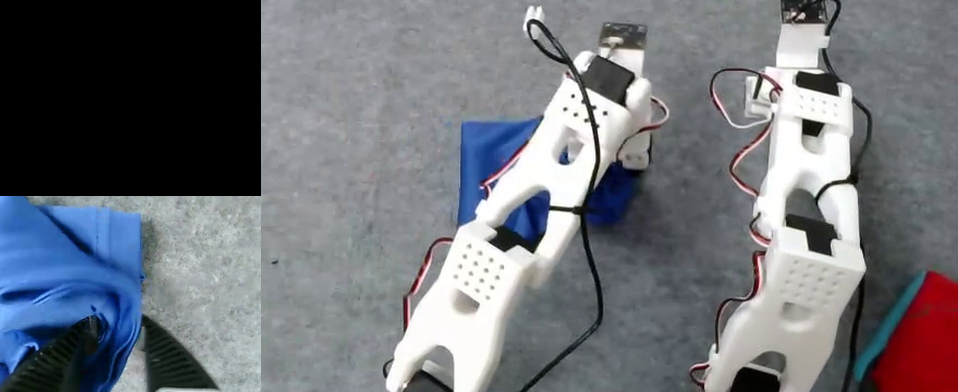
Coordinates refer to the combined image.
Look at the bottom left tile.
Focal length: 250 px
Question: closest to cam between the blue shirt @ (38, 259) and the table @ (212, 237)?
Answer: It looks like the blue shirt is nearer.

Question: How far does the camera sit from the surface at (18, 238), in millimeters? No need to be exact.
Answer: Maybe 127 mm.

Question: Quick one: depth of the surface at (52, 209), in millimeters? No need to be exact.
Answer: Roughly 132 mm from the viewpoint.

Question: Give me the range from the camera to the surface at (13, 222). Answer in millimeters. No need to be exact.
Answer: The camera is 125 mm from the surface at (13, 222).

Question: In terms of distance from the camera, does the surface at (148, 206) exceed the surface at (175, 289)? (yes/no)
Answer: No.

Question: Can you tell how far the surface at (127, 366) is from the camera, in millimeters? No need to be exact.
Answer: Approximately 196 mm.

Question: Compute the depth of the surface at (212, 329) in camera coordinates. Answer in millimeters. No need to be exact.
Answer: 190 mm or so.

Question: what is distance between the table @ (212, 237) and the blue shirt @ (38, 259)
Answer in millimeters. No need to be exact.
Answer: Somewhere around 108 mm.

